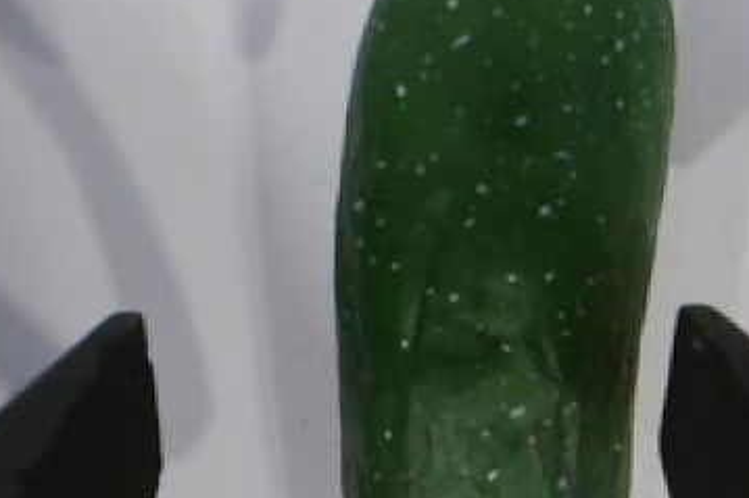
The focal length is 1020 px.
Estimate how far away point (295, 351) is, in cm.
17.5
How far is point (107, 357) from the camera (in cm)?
10.3
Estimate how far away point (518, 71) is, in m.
0.12
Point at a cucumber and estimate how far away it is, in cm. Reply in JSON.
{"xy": [514, 96], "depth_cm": 11.6}
